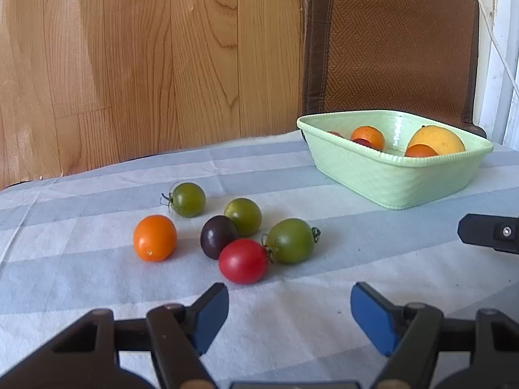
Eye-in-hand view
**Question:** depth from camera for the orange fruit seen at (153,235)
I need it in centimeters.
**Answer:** Estimated at 20.2 centimeters.

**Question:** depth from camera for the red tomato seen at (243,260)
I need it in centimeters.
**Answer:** Estimated at 18.7 centimeters.

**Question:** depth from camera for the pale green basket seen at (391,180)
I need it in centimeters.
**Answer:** Estimated at 26.1 centimeters.

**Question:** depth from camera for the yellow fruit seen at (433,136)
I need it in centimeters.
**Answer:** Estimated at 29.1 centimeters.

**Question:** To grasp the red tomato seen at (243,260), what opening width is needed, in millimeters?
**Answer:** Maybe 29 millimeters.

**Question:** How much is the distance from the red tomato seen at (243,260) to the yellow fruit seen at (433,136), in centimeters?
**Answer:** 21.6 centimeters or so.

